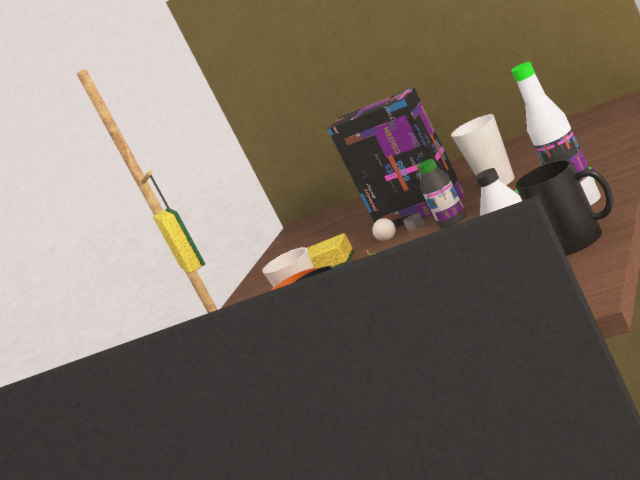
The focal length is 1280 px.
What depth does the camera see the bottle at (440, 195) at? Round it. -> 2.1m
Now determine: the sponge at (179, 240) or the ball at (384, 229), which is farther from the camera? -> the ball
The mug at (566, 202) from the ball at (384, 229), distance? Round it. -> 0.5m
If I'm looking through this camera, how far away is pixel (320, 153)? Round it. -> 2.6m
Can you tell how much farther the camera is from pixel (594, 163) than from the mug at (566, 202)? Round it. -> 0.3m
